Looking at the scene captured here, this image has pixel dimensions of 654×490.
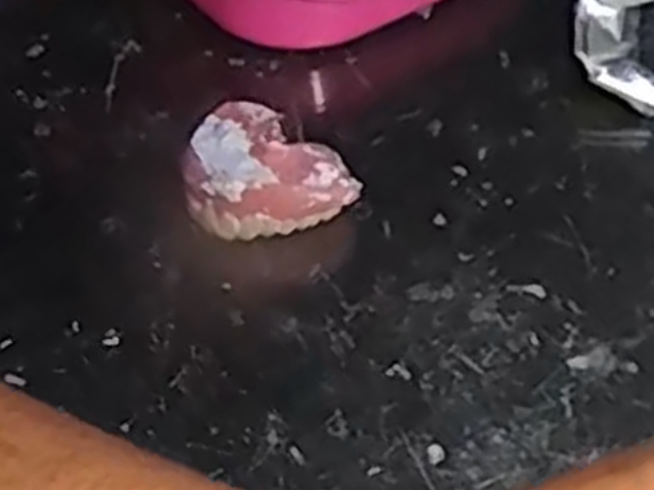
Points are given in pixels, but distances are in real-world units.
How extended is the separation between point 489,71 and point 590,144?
0.056 metres

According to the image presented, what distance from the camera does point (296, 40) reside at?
0.477 meters

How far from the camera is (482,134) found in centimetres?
44.1

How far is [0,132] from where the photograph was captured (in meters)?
0.428

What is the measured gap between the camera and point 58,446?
0.243 meters

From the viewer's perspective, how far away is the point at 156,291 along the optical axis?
1.241ft

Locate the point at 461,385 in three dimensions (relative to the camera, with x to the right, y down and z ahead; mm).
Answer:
(43, 46, 354)

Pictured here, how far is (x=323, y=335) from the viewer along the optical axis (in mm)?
365

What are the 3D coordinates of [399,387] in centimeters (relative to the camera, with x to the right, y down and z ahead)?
(2.3, 4.7, 35.4)

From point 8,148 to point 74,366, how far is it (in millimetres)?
113

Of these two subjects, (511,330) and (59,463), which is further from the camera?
(511,330)

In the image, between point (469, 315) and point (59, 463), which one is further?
point (469, 315)

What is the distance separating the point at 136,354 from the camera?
0.356 m

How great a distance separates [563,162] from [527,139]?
0.017 metres

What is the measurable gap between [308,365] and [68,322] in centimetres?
8.5

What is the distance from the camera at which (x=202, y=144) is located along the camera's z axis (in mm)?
392

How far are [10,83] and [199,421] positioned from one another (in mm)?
197

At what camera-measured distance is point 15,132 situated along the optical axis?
1.403ft

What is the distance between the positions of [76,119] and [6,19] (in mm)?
80

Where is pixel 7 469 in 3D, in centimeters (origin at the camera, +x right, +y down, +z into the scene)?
(-7.3, 5.1, 23.5)
